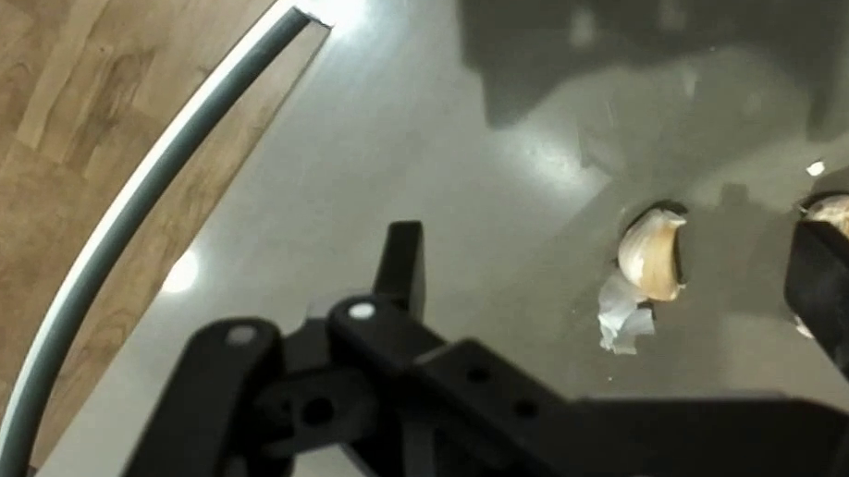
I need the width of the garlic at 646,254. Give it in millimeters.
18
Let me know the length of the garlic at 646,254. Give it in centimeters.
2.9
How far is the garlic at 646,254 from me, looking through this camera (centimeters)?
21.2
